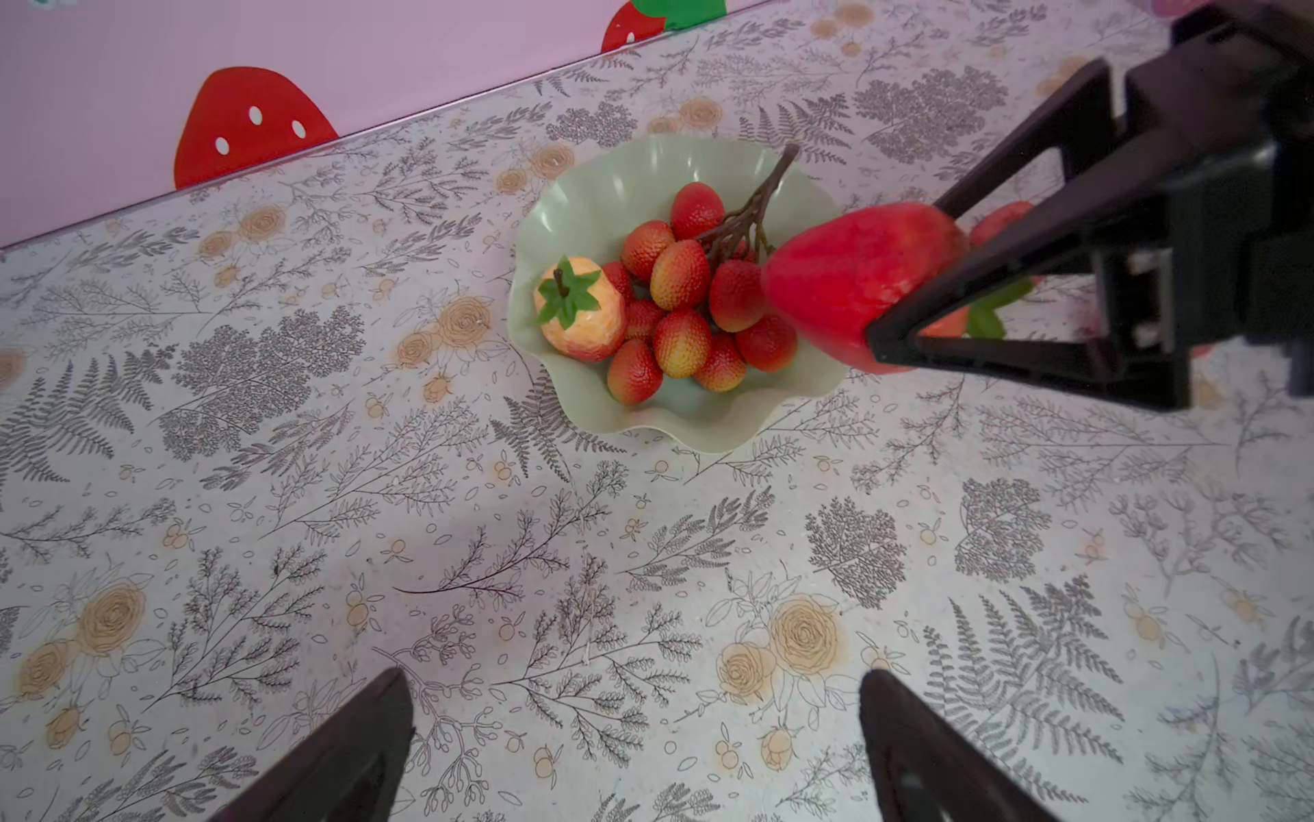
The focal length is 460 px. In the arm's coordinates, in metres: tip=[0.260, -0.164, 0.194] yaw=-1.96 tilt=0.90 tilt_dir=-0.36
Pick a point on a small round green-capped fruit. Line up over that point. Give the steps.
Small round green-capped fruit: at (582, 314)
Spot straight below the gripper: (650, 668)
Offset right in the image ≈ -0.033 m
Offset up in the image ≈ 0.171 m
Image right, in the arm's axes = (cos(yaw), sin(yaw)) = (cos(-1.96), sin(-1.96)) = (-0.379, -0.925)
Image up, in the arm's axes = (-sin(yaw), cos(yaw)) = (0.925, -0.379)
Move = offset right * image right + offset up * image up = -0.033 * (-0.379, -0.925) + 0.171 * (0.925, -0.379) = (0.171, -0.034) m
Target = tip + move = (0.260, -0.164) + (0.171, -0.034) = (0.431, -0.198) m
Distance to move = sqrt(0.171^2 + (-0.034)^2) = 0.174 m
Lined up to begin with (within 0.02 m)? 0.174 >= 0.02, so no
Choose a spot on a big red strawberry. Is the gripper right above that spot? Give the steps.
Big red strawberry: at (846, 278)
Spot straight below the gripper: (650, 668)
Offset right in the image ≈ 0.071 m
Offset up in the image ≈ 0.114 m
Image right, in the arm's axes = (cos(yaw), sin(yaw)) = (cos(-1.96), sin(-1.96)) = (-0.379, -0.925)
Image up, in the arm's axes = (-sin(yaw), cos(yaw)) = (0.925, -0.379)
Move = offset right * image right + offset up * image up = 0.071 * (-0.379, -0.925) + 0.114 * (0.925, -0.379) = (0.079, -0.109) m
Target = tip + move = (0.260, -0.164) + (0.079, -0.109) = (0.339, -0.273) m
Distance to move = sqrt(0.079^2 + (-0.109)^2) = 0.135 m
Lined up (within 0.02 m)? 0.135 >= 0.02, so no
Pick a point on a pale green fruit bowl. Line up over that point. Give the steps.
Pale green fruit bowl: at (604, 192)
Spot straight below the gripper: (650, 668)
Offset right in the image ≈ -0.025 m
Offset up in the image ≈ 0.291 m
Image right, in the arm's axes = (cos(yaw), sin(yaw)) = (cos(-1.96), sin(-1.96)) = (-0.379, -0.925)
Image up, in the arm's axes = (-sin(yaw), cos(yaw)) = (0.925, -0.379)
Move = offset right * image right + offset up * image up = -0.025 * (-0.379, -0.925) + 0.291 * (0.925, -0.379) = (0.279, -0.087) m
Target = tip + move = (0.260, -0.164) + (0.279, -0.087) = (0.539, -0.251) m
Distance to move = sqrt(0.279^2 + (-0.087)^2) = 0.292 m
Lined up to begin with (within 0.02 m)? 0.292 >= 0.02, so no
